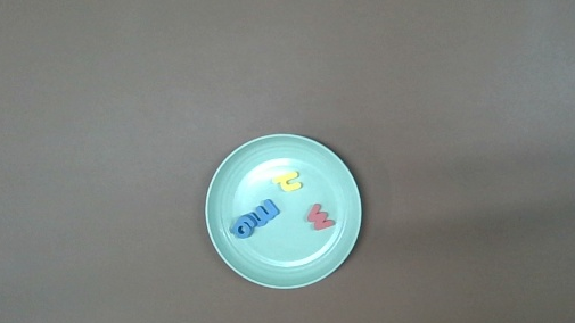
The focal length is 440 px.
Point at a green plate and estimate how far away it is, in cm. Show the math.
Location: (271, 230)
Opposite edges: (206, 211), (361, 211)
Span in pixels = 361 - 206 = 155 px
Physical span: about 20.0 cm
Depth = focal length * physical span / span in pixels = 440 * 20.0 / 155 = 56.8 cm
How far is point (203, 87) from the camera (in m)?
0.578
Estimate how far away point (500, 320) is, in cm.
59.5
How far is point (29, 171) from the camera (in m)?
0.593
